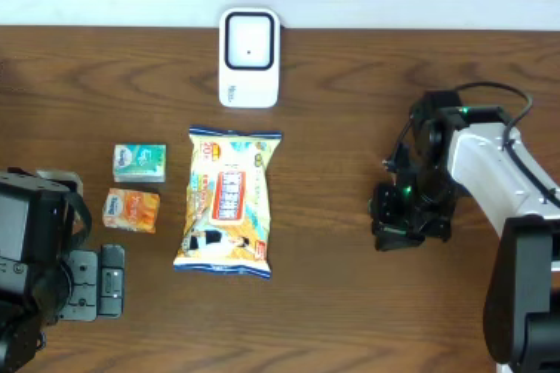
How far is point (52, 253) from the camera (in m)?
0.496
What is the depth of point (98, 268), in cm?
59.0
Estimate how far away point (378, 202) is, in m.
0.861
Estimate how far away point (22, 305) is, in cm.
45.0
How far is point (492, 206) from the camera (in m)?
0.626
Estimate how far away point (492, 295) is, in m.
0.580
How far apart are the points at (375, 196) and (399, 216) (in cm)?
4.2
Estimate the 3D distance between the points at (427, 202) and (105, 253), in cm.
40.6
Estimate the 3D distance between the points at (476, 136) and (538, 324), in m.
0.215
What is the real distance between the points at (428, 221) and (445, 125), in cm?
15.9
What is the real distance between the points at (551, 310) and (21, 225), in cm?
41.6
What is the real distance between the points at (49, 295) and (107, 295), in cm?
9.8
